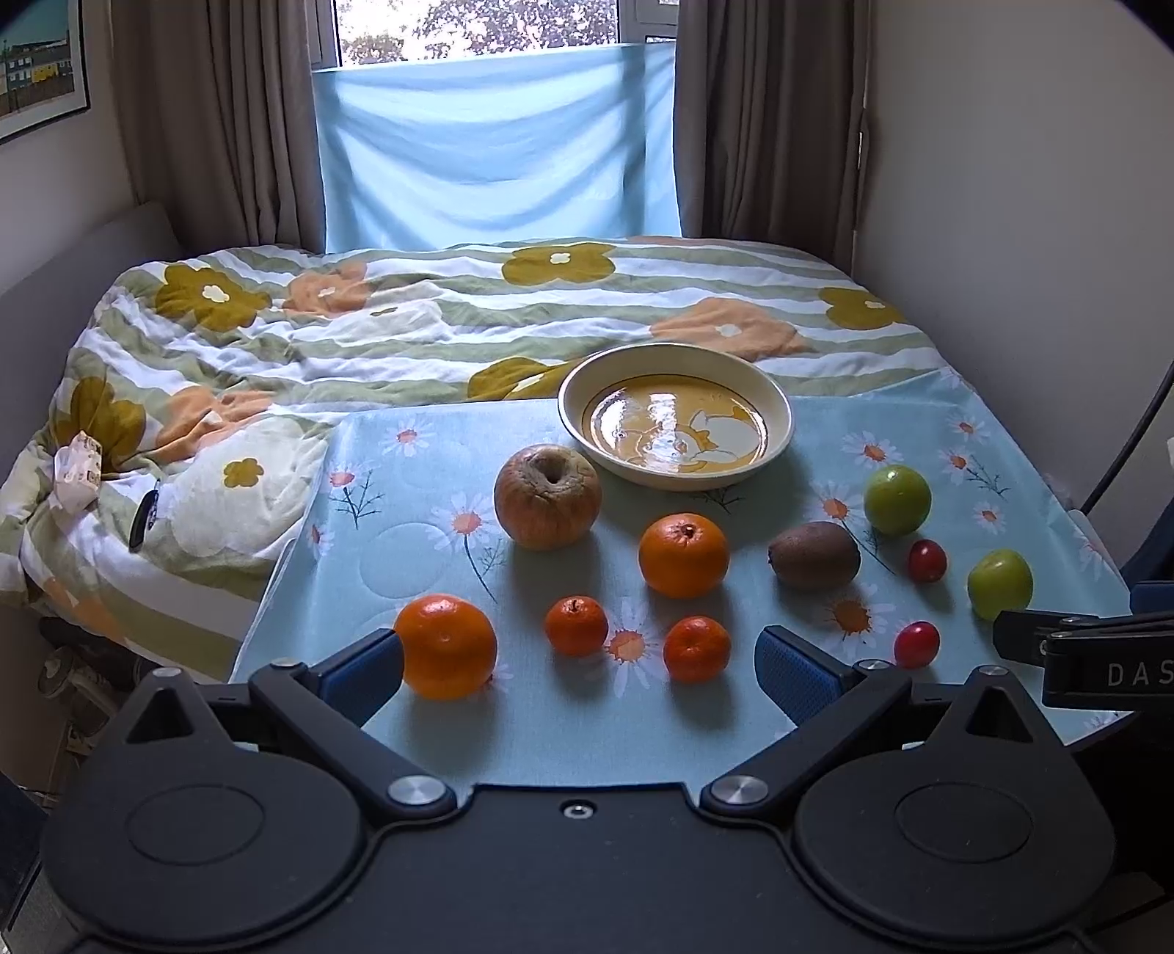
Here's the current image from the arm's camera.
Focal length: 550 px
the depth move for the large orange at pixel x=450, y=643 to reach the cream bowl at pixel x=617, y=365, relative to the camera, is farther
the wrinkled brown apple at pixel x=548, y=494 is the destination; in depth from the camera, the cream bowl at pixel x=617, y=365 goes closer
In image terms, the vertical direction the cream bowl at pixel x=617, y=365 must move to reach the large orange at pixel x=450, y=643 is down.
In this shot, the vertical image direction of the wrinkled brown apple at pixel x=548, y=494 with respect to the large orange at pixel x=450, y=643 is up.
